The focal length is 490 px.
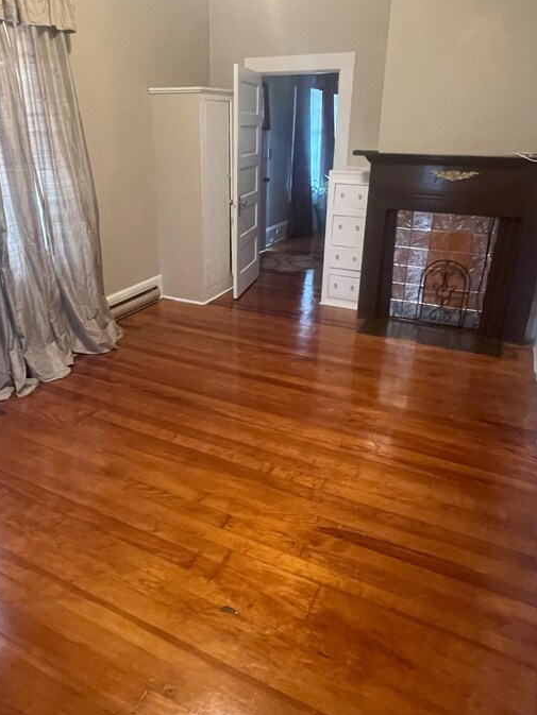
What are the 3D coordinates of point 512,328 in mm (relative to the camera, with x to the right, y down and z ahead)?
(1701, -210, 3510)

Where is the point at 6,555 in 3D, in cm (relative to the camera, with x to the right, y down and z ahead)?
(-92, 69, 175)

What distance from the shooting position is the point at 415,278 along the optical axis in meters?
3.74

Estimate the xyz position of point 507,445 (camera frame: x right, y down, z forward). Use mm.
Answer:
(1137, 413, 2430)

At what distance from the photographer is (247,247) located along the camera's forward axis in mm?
4408

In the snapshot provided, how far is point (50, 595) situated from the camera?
1.61 meters

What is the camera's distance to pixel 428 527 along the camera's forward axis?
1930mm

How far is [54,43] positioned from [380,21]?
8.04ft

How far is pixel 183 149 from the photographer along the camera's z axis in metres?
3.68

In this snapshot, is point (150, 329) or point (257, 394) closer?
point (257, 394)

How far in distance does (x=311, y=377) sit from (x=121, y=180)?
80.6 inches

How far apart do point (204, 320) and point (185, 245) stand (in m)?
0.69

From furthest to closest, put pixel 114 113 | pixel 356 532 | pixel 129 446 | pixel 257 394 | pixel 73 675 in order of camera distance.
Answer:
1. pixel 114 113
2. pixel 257 394
3. pixel 129 446
4. pixel 356 532
5. pixel 73 675

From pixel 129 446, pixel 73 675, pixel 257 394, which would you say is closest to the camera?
pixel 73 675

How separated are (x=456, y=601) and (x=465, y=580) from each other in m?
0.10

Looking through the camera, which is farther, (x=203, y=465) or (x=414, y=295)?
(x=414, y=295)

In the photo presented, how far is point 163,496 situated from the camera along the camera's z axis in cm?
203

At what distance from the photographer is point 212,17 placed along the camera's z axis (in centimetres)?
413

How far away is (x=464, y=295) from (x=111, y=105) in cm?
287

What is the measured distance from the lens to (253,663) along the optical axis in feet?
4.76

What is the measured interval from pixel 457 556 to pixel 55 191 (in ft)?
8.94

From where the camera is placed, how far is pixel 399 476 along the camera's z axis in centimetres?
219

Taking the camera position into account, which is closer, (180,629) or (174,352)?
(180,629)
